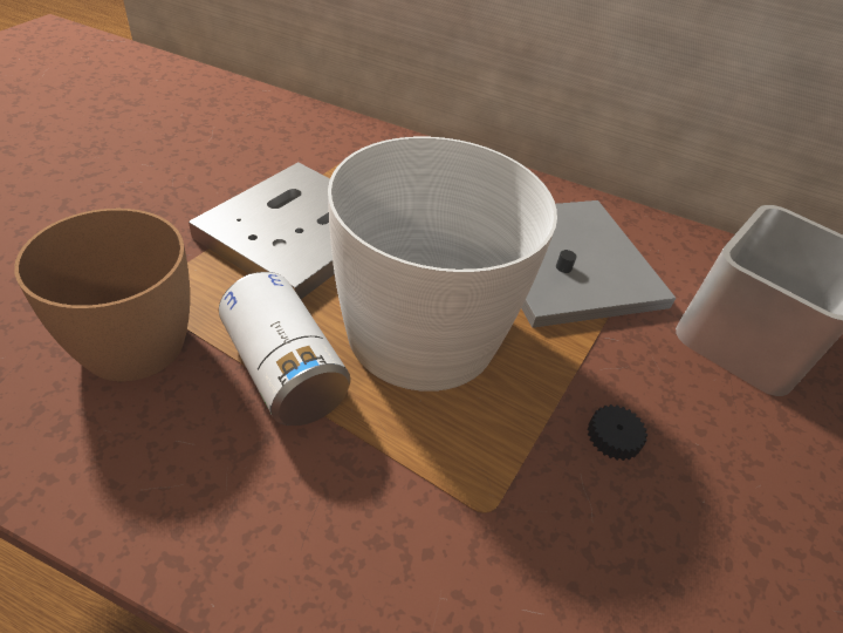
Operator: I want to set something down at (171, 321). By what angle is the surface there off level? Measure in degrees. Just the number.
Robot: 83
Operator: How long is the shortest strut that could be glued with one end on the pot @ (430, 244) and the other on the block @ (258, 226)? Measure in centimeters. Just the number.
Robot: 3.9
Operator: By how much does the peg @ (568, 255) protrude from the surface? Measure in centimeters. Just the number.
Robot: 1.7
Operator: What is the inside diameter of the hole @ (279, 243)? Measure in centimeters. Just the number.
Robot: 1.4
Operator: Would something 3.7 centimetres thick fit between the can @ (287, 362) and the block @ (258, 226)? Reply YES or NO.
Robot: NO
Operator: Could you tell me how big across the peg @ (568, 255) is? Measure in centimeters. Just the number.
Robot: 1.7
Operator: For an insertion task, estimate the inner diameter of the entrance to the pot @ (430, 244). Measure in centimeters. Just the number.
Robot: 17.0
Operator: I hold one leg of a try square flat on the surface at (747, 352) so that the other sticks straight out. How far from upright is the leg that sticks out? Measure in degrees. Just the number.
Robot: 90
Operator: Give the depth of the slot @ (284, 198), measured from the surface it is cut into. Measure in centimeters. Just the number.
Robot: 1.1
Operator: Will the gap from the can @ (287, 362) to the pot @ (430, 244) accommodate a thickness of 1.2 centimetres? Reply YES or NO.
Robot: YES
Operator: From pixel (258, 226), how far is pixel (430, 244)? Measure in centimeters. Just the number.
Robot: 17.9
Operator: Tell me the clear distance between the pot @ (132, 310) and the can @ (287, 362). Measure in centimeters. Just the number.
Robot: 2.3
